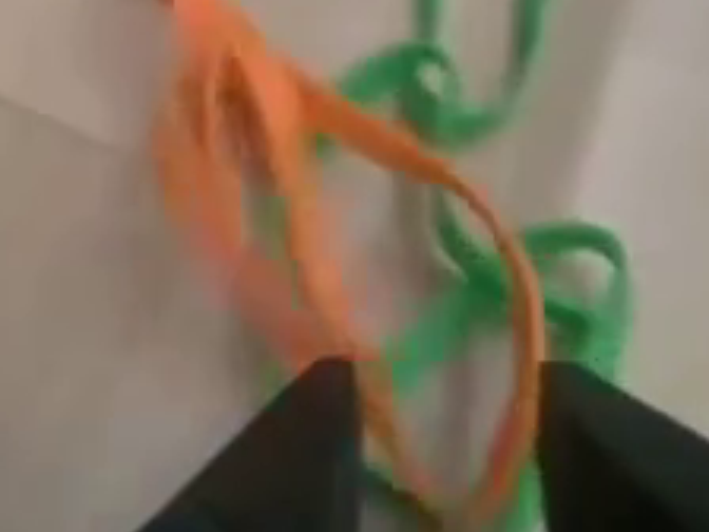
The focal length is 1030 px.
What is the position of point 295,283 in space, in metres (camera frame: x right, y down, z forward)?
(-0.008, 0.002, 0.137)

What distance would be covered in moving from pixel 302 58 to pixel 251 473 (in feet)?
0.296

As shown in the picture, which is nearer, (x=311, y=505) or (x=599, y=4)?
(x=311, y=505)

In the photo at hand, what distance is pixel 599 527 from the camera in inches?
3.24

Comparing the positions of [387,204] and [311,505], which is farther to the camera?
[387,204]

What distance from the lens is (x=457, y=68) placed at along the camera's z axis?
0.159m

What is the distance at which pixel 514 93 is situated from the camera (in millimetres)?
158

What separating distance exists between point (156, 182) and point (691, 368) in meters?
0.079

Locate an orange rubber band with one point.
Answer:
(276, 194)

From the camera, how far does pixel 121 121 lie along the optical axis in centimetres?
14.4

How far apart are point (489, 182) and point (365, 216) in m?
0.020

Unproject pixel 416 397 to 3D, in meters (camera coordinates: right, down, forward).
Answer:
(0.008, 0.017, 0.134)

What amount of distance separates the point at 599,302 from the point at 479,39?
0.155 feet

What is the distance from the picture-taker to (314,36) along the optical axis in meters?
0.157

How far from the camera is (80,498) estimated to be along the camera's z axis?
0.121 meters

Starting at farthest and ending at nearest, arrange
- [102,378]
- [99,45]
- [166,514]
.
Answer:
[99,45]
[102,378]
[166,514]

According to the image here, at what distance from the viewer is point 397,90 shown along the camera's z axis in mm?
154

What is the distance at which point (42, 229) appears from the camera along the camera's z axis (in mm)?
135
